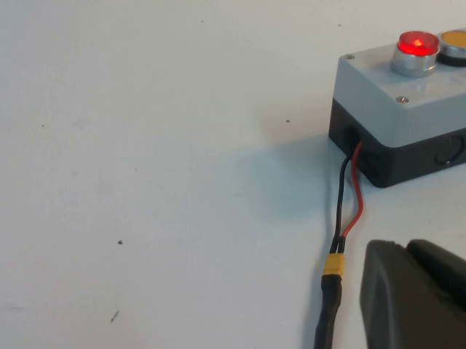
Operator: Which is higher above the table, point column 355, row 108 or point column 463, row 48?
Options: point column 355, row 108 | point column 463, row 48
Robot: point column 463, row 48
